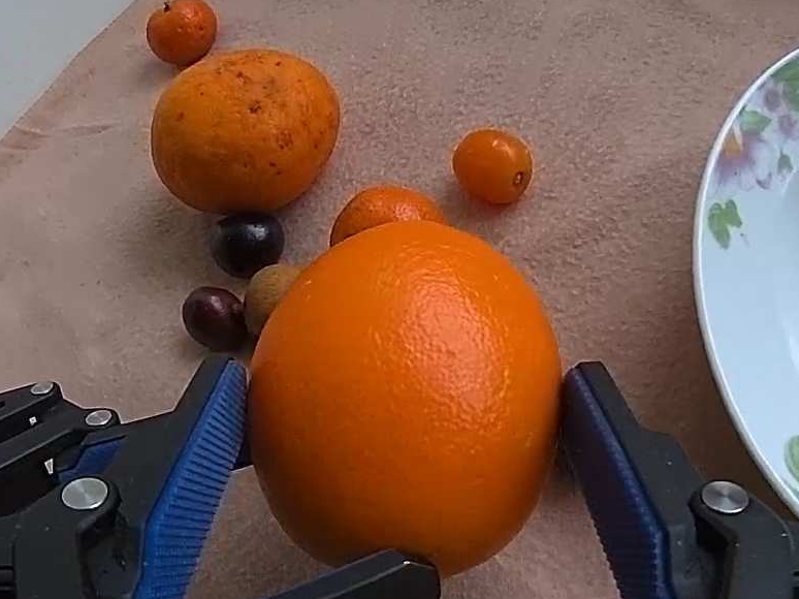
The tiny mandarin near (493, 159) is fixed in place. Closer to the camera or farther from it: which way does the large orange near (402, 415) have to go to reach it?
Options: closer | farther
=> farther
I need to know whether the tiny mandarin is too wide for fingers that open to 4 cm. Is it?
Options: Yes | No
=> No
Image-space vertical direction needed to move the tiny mandarin onto the large orange near (402, 415): up or down?
Options: up | down
=> down
